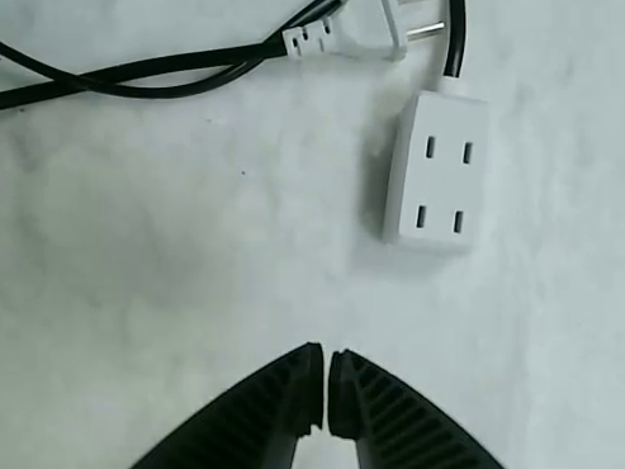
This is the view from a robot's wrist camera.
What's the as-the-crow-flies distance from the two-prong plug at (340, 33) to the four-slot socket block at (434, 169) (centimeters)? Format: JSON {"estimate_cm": 5.4}
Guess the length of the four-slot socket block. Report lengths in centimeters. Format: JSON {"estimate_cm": 4.7}
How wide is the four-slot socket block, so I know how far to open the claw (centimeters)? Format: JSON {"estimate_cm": 3.0}
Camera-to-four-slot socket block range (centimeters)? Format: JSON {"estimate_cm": 17.8}
